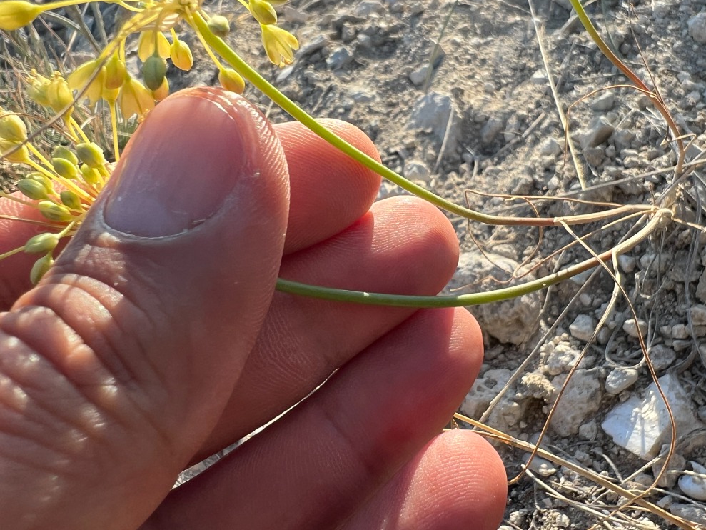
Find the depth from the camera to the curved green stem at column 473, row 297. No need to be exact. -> 23 centimetres.
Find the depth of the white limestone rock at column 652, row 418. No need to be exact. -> 26 centimetres.
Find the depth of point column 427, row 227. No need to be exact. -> 26 centimetres.
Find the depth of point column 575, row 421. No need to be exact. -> 27 centimetres.
